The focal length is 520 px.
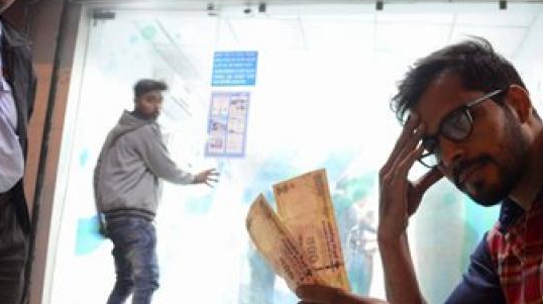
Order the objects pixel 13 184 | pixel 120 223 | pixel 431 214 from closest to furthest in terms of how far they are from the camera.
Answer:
pixel 13 184
pixel 120 223
pixel 431 214

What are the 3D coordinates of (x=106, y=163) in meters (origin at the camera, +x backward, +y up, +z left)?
(-3.78, -0.07, 1.16)

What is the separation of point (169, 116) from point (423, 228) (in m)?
2.65

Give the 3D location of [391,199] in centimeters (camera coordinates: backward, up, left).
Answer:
(-136, -13, -32)

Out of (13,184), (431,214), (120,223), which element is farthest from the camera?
(431,214)

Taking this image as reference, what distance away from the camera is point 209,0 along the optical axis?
4.14 meters

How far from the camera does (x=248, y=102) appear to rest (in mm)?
4695

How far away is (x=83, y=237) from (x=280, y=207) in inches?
163

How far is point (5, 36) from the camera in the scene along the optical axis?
216cm

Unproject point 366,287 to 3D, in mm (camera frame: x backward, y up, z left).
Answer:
(-4488, -1167, -828)

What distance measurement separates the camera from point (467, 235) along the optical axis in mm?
4189

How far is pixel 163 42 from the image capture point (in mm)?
5334

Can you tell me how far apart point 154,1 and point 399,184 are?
11.2 feet

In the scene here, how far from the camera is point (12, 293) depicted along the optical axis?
2016 mm

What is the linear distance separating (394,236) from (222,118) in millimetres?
3484

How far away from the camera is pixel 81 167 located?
4530mm

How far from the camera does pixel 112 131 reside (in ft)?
12.7

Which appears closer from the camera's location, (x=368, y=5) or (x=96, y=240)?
(x=368, y=5)

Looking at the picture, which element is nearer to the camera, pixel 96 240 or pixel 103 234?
pixel 103 234

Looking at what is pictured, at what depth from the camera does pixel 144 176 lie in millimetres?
3773

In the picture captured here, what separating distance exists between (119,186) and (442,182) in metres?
2.59

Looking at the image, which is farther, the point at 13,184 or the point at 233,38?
the point at 233,38

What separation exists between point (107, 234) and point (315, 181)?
3.12 metres
